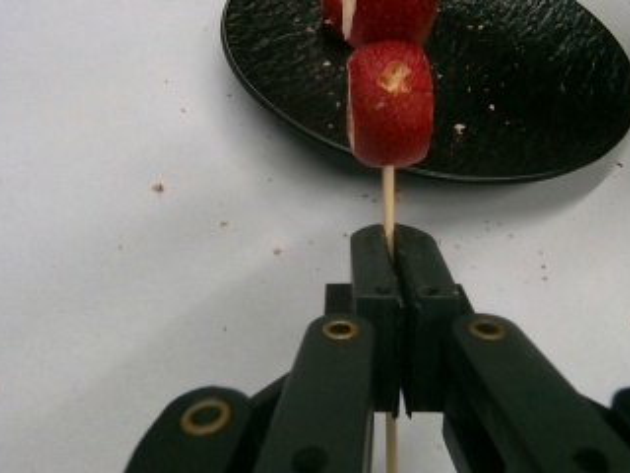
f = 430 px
The red fruit slice at (390, 103) sits 88 mm from the camera.
Comparing the black plate at (540, 89) and point (298, 241), the more distant object is the black plate at (540, 89).
Of point (361, 292) and point (243, 101), the one nearer the lens is point (361, 292).
